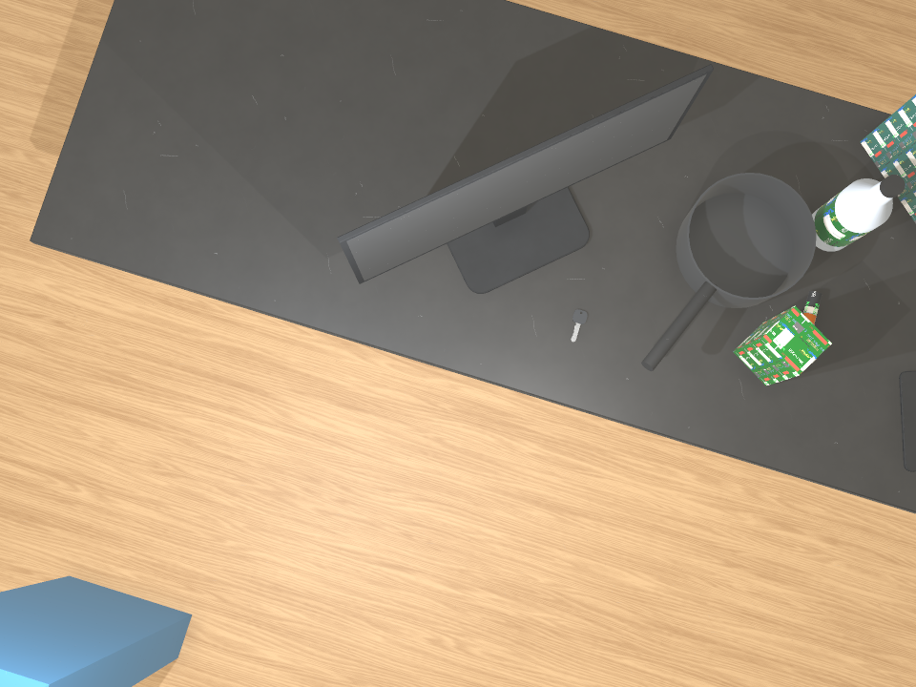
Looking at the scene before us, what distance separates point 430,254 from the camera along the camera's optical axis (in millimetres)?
2040

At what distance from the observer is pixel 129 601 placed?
2.612 m

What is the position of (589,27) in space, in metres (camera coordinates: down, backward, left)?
(-0.529, -2.084, -0.219)

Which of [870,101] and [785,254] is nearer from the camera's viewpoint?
[785,254]

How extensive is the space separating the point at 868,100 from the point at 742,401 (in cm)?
114.0

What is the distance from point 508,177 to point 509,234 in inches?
14.31

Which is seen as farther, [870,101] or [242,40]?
[870,101]

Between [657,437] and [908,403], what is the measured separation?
79.6cm

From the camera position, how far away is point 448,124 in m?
2.065

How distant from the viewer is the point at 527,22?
6.840 ft

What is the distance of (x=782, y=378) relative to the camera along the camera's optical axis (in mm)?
1902

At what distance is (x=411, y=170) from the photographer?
2056 millimetres

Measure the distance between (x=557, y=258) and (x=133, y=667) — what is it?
42.13 inches

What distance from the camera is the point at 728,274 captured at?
2033 mm

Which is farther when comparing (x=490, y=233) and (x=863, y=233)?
(x=490, y=233)

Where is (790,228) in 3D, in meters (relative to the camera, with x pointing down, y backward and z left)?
(-0.187, -2.033, -0.542)

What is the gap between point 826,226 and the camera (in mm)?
1950

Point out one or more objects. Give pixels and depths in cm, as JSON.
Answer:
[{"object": "pot", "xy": [739, 248], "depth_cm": 203.8}, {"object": "box", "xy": [782, 346], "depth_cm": 182.6}]
